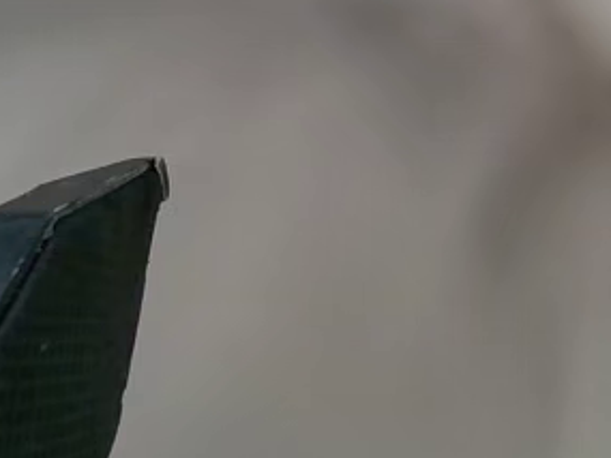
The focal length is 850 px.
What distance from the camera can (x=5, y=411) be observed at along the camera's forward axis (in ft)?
0.222

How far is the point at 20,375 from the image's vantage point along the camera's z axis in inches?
2.73

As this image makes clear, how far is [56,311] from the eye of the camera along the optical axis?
2.93 inches

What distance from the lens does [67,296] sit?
0.076 m

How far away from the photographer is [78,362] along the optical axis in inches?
3.06

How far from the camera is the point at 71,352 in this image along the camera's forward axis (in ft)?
0.253
